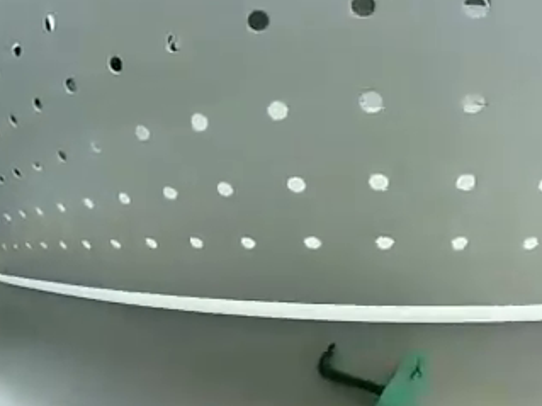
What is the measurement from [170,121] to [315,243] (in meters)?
0.068

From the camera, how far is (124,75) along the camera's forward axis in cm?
10.6

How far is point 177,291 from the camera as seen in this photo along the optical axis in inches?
7.31

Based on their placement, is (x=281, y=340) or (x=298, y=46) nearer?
(x=298, y=46)

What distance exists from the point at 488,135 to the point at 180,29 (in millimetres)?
90

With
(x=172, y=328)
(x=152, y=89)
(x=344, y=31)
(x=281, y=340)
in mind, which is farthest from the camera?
(x=172, y=328)

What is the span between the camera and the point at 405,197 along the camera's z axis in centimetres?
10.6

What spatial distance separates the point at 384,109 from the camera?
0.090m

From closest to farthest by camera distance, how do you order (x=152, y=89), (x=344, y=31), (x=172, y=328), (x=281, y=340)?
(x=344, y=31)
(x=152, y=89)
(x=281, y=340)
(x=172, y=328)

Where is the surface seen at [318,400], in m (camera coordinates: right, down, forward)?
(0.016, 0.080, 0.130)

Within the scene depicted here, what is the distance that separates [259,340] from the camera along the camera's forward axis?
6.40 inches

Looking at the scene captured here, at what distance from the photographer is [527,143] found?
8.0 centimetres

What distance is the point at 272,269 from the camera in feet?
0.487

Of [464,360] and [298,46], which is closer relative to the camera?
[298,46]

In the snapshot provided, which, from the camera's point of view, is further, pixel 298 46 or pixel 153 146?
pixel 153 146

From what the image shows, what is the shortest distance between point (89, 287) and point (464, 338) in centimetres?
23.1

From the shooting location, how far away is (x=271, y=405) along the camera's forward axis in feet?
0.443

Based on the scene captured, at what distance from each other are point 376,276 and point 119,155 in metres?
0.111

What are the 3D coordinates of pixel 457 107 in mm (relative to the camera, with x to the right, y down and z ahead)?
(47, -26, 82)

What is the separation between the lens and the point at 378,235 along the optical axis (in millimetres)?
120

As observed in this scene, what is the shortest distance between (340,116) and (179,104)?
0.050m

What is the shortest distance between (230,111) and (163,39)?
31 millimetres

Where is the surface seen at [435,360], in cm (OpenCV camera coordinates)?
(6.6, 6.5, 12.6)
